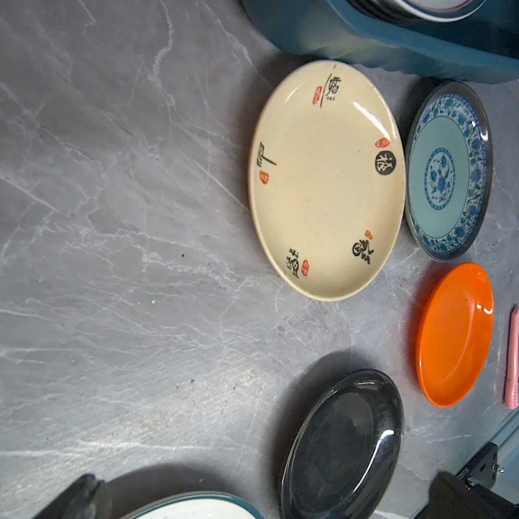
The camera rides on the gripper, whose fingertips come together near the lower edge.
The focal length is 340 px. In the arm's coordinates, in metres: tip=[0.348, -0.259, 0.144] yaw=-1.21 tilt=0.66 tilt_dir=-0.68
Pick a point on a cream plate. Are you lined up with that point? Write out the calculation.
Cream plate: at (328, 154)
Spot straight below the gripper: (138, 363)
Error right in the image: about 0.142 m
Error up in the image: about 0.126 m
Image right, in the arm's axes = (cos(yaw), sin(yaw)) = (cos(-1.21), sin(-1.21)) = (0.353, -0.936)
Image up, in the arm's axes = (-sin(yaw), cos(yaw)) = (0.936, 0.353)
Move = error right * image right + error up * image up = 0.142 * (0.353, -0.936) + 0.126 * (0.936, 0.353) = (0.168, -0.088) m
New position = tip + move = (0.348, -0.259) + (0.168, -0.088) = (0.516, -0.347) m
Length of the move = sqrt(0.168^2 + (-0.088)^2) = 0.190 m
Lined up (within 0.02 m)? 0.190 >= 0.02, so no
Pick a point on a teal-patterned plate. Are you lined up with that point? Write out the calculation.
Teal-patterned plate: at (450, 147)
Spot straight below the gripper: (138, 363)
Error right in the image: about 0.310 m
Error up in the image: about 0.155 m
Image right, in the arm's axes = (cos(yaw), sin(yaw)) = (cos(-1.21), sin(-1.21)) = (0.353, -0.936)
Image up, in the arm's axes = (-sin(yaw), cos(yaw)) = (0.936, 0.353)
Move = error right * image right + error up * image up = 0.310 * (0.353, -0.936) + 0.155 * (0.936, 0.353) = (0.255, -0.235) m
New position = tip + move = (0.348, -0.259) + (0.255, -0.235) = (0.603, -0.494) m
Length of the move = sqrt(0.255^2 + (-0.235)^2) = 0.347 m
Lined up (within 0.02 m)? 0.347 >= 0.02, so no
